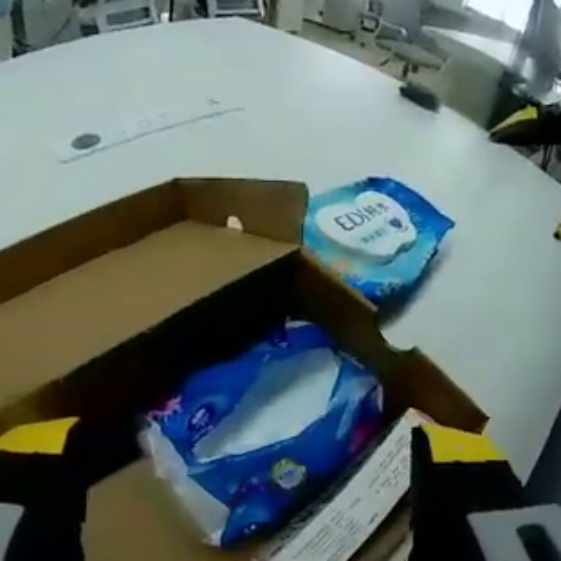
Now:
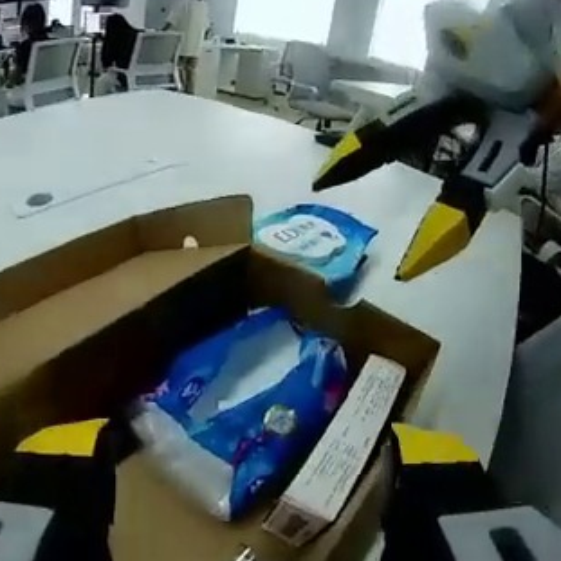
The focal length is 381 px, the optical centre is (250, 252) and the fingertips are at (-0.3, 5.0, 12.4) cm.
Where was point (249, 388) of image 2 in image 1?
[266, 430]
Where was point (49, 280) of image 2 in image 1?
[78, 249]
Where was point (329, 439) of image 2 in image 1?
[333, 511]
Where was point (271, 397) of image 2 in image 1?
[285, 450]
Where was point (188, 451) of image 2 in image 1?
[187, 483]
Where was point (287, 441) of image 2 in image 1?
[292, 493]
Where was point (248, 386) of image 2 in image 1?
[266, 424]
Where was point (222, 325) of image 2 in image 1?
[253, 339]
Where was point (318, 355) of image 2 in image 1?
[350, 403]
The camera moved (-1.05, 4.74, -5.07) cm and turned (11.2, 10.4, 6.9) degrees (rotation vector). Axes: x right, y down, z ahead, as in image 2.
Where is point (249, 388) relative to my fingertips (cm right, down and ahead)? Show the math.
Match in image 1: (266, 430)
Lens distortion: large, but it mostly cancels out here
Corrected for the turn = (266, 430) rotated by (-11.2, -10.4, -6.9) degrees = (223, 533)
Shift in y = 533 − 388 = 145 px
Pixels from centre = 533 − 252 = 281 px
Depth = (focal length × move down − pixels from centre × move ahead) / shift = (381 × 4.74 − 281 × (-5.07)) / 145 = (1805.94 − (-1424.67)) / 145 = 3230.61 / 145 = 22.3 cm
Right of the camera ≈ 0.0 cm
Down from the camera ≈ 8.3 cm
From the fingertips = (right, down, depth) − fingertips = (0.0, 8.3, 22.3) − (-0.3, 5.0, 12.4) = (0.3, 3.3, 9.9) cm
Is that point where the fingertips would close? no
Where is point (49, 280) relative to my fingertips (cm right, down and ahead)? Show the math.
Match in image 1: (78, 249)
Lens distortion: large, but it mostly cancels out here
Corrected for the turn = (78, 249) rotated by (-11.2, -10.4, -6.9) degrees = (-14, 357)
Shift in y = 357 − 280 = 77 px
Pixels from centre = 357 − 252 = 105 px
Depth = (focal length × move down − pixels from centre × move ahead) / shift = (381 × 4.74 − 105 × (-5.07)) / 77 = (1805.94 − (-532.35)) / 77 = 2338.29 / 77 = 30.4 cm
Right of the camera ≈ -17.8 cm
Down from the camera ≈ 2.5 cm
From the fingertips = (right, down, depth) − fingertips = (-17.8, 2.5, 30.4) − (-0.3, 5.0, 12.4) = (-17.5, -2.5, 18.0) cm
Is that point where the fingertips would close? no
